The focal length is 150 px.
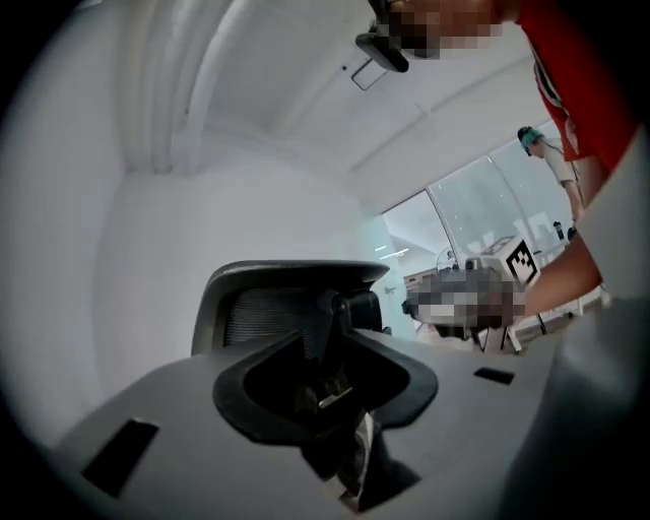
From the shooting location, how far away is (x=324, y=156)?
2.328 metres

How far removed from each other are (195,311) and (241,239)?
2.057 feet

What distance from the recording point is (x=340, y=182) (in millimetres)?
2353

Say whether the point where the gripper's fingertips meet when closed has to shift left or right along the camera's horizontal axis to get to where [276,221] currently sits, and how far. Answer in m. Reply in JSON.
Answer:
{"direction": "left", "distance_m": 0.460}

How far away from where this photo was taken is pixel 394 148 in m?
2.233

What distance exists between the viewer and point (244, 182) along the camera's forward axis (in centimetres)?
130.5

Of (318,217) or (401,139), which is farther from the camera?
(401,139)

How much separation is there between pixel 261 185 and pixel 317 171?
1.025 metres

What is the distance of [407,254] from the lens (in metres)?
2.666

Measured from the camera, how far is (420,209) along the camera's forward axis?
7.961 ft

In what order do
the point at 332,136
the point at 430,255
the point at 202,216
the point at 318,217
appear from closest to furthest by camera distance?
the point at 202,216 → the point at 318,217 → the point at 332,136 → the point at 430,255

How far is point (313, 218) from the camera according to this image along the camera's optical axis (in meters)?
1.700

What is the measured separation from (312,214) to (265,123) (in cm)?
162.7

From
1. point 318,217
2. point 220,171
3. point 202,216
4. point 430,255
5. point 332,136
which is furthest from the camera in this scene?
point 430,255

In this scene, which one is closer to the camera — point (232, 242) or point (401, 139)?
point (232, 242)

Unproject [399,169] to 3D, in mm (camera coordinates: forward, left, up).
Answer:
(2310, -1321, 1579)

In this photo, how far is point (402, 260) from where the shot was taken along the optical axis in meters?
2.706

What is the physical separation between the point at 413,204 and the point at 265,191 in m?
2.478

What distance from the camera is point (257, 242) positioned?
1217 mm

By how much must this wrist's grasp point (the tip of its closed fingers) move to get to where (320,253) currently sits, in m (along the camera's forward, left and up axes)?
(1.482, 0.048, 0.111)

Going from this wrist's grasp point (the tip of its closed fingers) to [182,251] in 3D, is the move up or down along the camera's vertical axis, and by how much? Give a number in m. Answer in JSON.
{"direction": "up", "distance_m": 0.105}

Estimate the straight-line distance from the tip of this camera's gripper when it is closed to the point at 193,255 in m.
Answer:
1.185

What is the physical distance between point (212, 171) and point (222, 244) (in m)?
0.755

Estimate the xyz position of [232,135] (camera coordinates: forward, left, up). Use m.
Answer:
(1.376, 1.104, 1.480)

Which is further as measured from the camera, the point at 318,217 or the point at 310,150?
the point at 310,150

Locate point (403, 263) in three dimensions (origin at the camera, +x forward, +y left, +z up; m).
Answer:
(2.690, -1.490, -0.088)

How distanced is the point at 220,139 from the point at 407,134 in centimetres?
287.1
